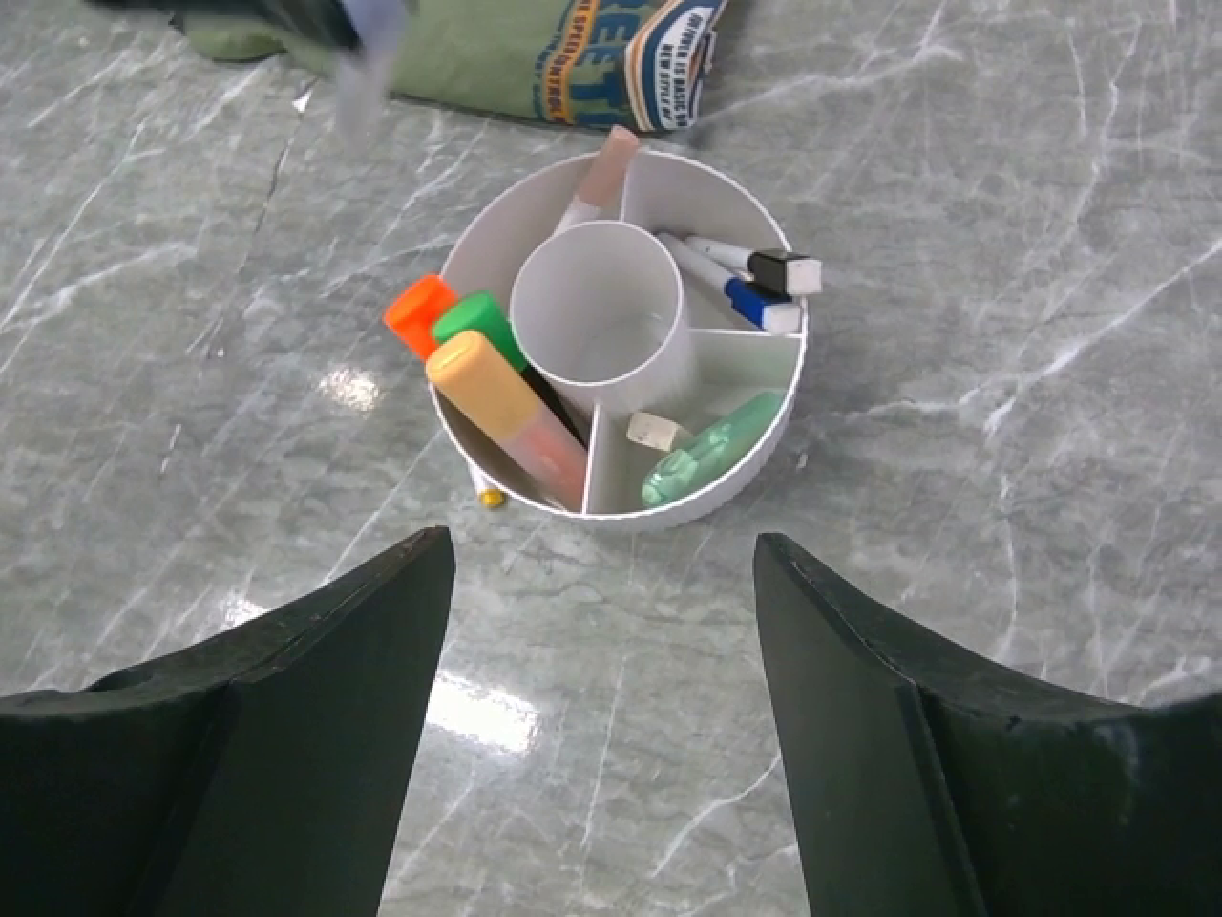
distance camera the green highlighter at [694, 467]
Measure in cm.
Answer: 28.6 cm
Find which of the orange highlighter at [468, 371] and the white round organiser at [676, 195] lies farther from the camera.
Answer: the white round organiser
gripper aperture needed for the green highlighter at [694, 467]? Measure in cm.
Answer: 1.7 cm
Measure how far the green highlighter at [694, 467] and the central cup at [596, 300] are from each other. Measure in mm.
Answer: 87 mm
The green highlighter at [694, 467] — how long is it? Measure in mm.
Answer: 65 mm
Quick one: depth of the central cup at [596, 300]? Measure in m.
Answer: 0.321 m
